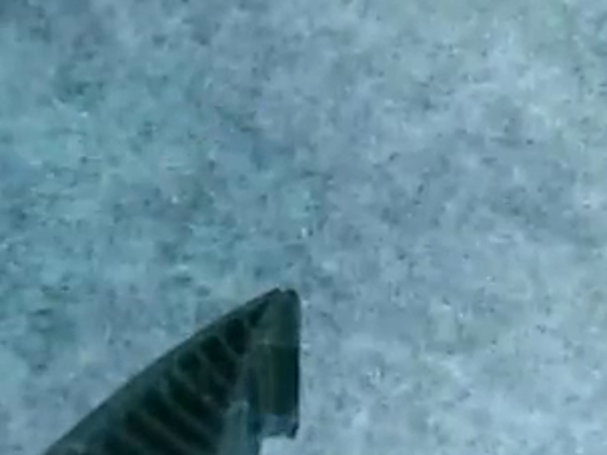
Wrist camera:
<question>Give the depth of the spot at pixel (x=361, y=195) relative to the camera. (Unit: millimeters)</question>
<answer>roughly 142 mm</answer>
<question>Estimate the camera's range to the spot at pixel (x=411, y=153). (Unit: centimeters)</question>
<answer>roughly 14.2 cm</answer>
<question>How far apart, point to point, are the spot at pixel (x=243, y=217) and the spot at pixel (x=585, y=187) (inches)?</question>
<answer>roughly 2.2 in</answer>
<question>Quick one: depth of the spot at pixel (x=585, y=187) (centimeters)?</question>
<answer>roughly 14.2 cm</answer>
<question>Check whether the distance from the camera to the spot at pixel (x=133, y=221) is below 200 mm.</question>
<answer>yes</answer>
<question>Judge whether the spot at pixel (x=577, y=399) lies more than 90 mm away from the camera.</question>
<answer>yes</answer>
